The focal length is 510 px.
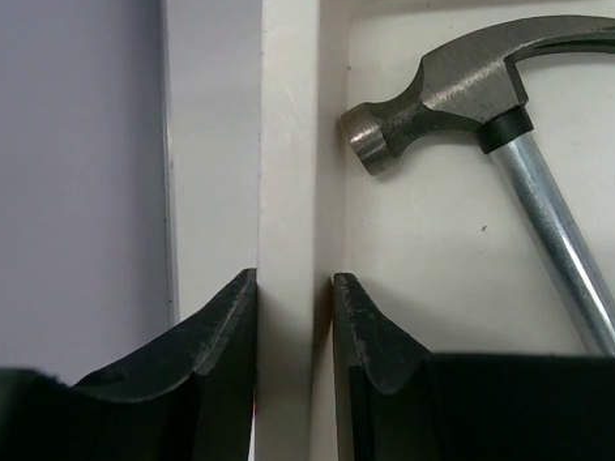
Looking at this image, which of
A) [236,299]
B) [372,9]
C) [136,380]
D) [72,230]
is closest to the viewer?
[136,380]

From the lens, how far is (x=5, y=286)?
31.8cm

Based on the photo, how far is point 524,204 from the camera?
139 mm

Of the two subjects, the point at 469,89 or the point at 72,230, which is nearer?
the point at 469,89

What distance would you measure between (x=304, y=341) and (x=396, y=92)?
74 mm

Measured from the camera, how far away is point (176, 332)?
9.7 centimetres

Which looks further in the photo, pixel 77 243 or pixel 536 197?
pixel 77 243

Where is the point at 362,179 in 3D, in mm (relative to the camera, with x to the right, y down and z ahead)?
(16, -15, 151)

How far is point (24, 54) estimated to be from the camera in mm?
337

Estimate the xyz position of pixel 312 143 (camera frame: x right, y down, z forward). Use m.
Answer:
(0.001, -0.021, 0.123)

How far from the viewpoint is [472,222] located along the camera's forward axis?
14.6 cm

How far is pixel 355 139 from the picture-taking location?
0.138m

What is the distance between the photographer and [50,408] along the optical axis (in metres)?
0.039

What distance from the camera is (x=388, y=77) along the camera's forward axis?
144 mm

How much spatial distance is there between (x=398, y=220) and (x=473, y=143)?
1.19 inches

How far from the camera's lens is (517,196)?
139 mm

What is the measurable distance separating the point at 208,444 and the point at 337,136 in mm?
89

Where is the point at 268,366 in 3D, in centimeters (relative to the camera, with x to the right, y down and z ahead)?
(-1.0, 3.4, 12.7)

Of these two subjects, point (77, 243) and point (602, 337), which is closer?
point (602, 337)

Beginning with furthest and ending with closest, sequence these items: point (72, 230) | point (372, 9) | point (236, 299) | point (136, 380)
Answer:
point (72, 230) → point (372, 9) → point (236, 299) → point (136, 380)

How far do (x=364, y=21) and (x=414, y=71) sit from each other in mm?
20

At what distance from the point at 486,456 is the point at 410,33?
0.132m

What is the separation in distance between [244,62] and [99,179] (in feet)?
0.496
